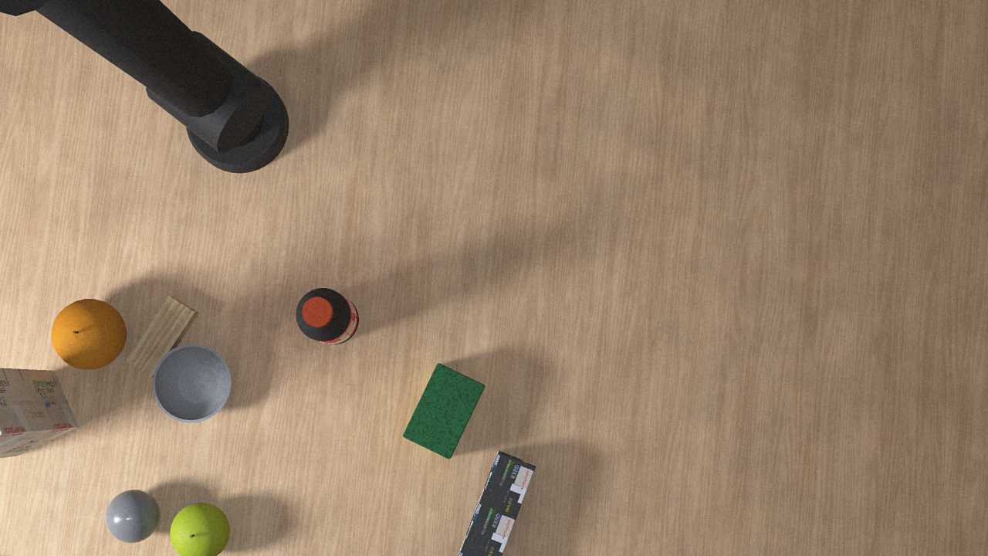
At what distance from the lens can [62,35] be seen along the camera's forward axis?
130.0 centimetres

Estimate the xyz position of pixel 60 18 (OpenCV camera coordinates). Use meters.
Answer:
(-0.296, -0.177, 0.771)

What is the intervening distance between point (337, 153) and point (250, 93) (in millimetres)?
195

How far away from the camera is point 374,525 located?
4.096 feet

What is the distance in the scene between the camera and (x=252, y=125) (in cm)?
117.4

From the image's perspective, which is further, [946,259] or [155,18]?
[946,259]

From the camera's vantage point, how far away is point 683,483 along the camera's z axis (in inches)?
49.43

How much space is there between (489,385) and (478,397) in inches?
1.75

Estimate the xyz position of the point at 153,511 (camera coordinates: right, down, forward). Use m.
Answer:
(-0.365, 0.250, 1.209)

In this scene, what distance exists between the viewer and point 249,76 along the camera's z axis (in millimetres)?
1124

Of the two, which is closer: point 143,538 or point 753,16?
point 143,538

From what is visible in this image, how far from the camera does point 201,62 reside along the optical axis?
39.44 inches

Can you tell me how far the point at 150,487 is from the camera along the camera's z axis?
1.250m

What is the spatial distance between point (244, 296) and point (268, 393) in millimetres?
113

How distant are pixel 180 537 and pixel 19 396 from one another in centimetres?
21.9

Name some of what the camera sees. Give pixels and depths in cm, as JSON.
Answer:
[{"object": "bottle", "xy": [326, 316], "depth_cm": 114.0}, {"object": "bowl", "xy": [191, 383], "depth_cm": 125.8}]

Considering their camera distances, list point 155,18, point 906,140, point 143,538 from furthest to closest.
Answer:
point 906,140, point 143,538, point 155,18

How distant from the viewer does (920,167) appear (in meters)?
1.293
